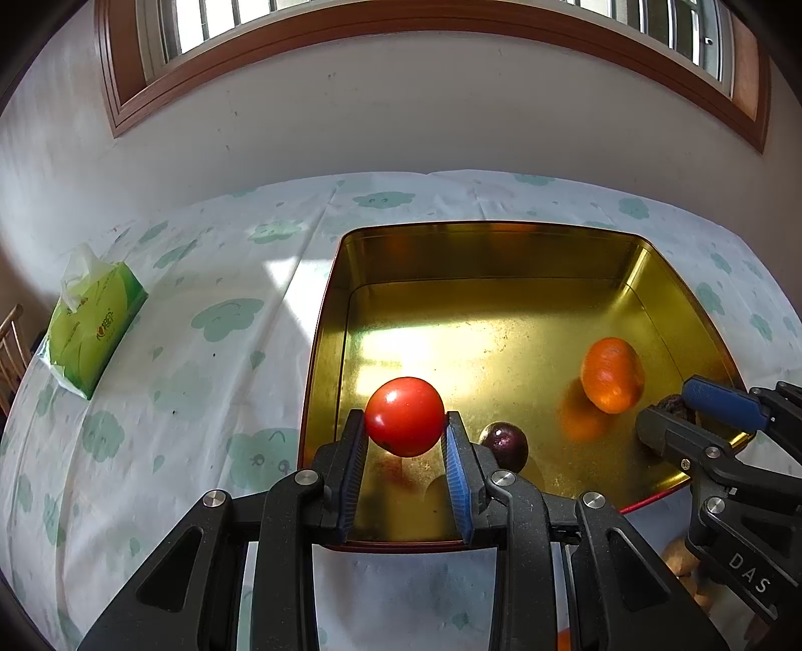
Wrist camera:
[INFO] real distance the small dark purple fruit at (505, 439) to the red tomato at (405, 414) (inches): 2.0
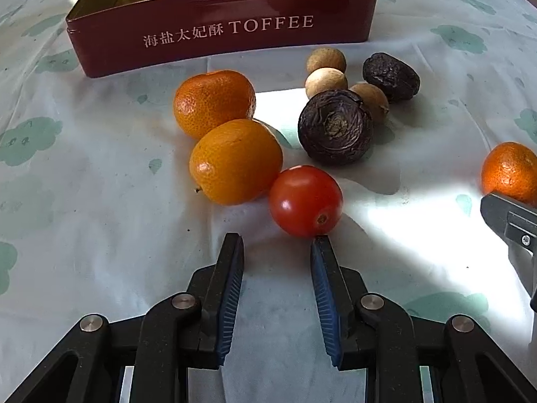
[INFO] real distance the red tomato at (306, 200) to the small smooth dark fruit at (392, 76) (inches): 3.9
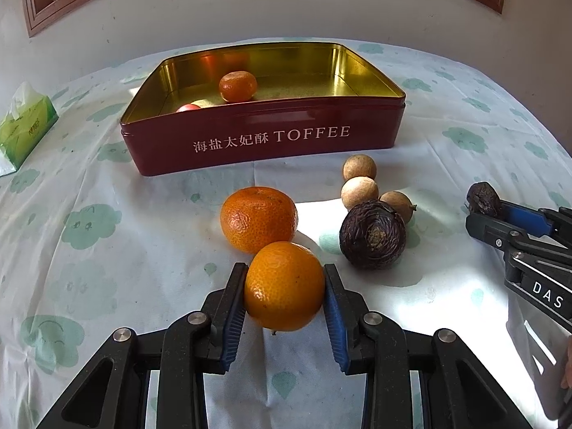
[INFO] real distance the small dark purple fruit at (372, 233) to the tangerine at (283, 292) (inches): 2.5
